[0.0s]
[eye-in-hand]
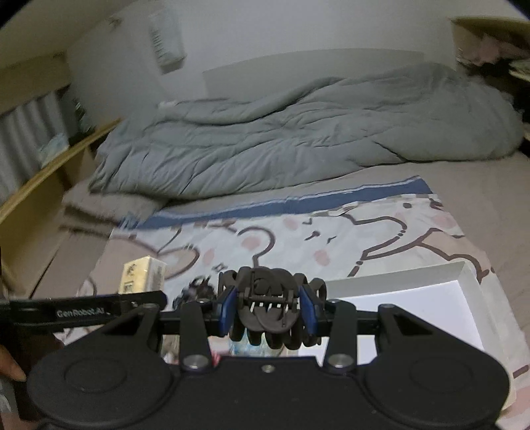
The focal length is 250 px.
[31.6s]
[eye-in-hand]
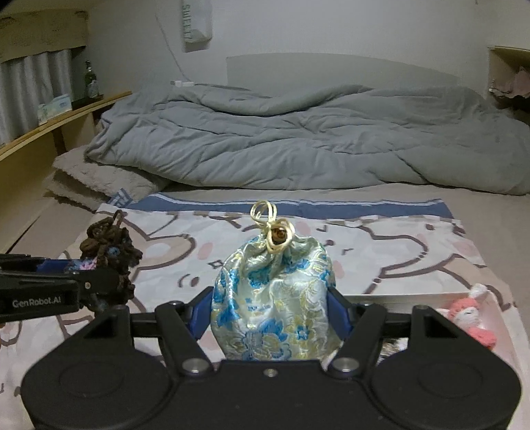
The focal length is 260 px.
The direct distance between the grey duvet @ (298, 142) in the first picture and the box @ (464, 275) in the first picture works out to 627 millimetres.
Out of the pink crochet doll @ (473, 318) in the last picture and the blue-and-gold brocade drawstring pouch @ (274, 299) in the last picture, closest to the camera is the blue-and-gold brocade drawstring pouch.
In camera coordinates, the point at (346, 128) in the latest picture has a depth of 793 millimetres.
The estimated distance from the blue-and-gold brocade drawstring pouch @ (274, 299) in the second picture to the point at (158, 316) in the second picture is 58 millimetres.
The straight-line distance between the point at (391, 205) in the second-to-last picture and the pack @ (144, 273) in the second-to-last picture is 550 millimetres.
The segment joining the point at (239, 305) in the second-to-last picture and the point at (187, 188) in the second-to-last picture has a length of 726 millimetres.
